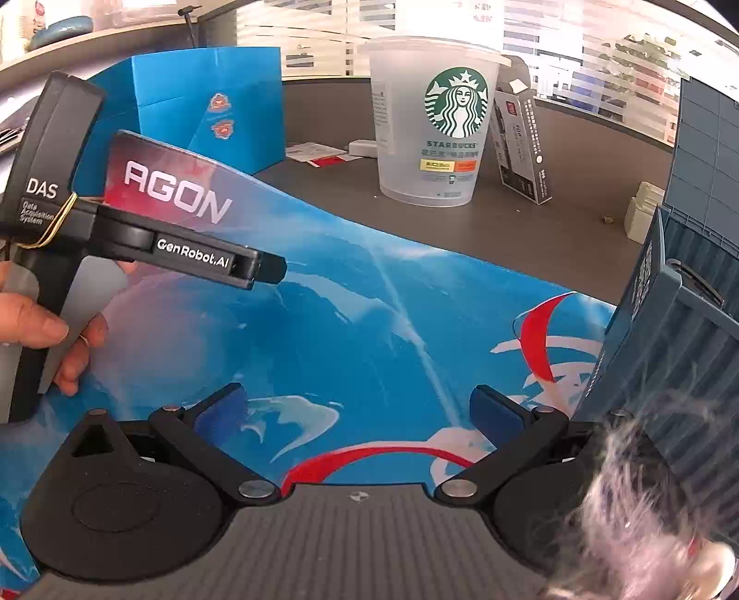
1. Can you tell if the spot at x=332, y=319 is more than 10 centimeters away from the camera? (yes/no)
Yes.
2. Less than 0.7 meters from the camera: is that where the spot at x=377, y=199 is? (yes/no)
Yes.
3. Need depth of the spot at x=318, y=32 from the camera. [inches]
29.9 inches or so.
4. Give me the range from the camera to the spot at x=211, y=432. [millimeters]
Roughly 99 millimeters.
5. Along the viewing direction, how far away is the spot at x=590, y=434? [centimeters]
Around 7.3 centimeters.
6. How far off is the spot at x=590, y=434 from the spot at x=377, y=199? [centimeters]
Best guess: 32.9 centimeters.
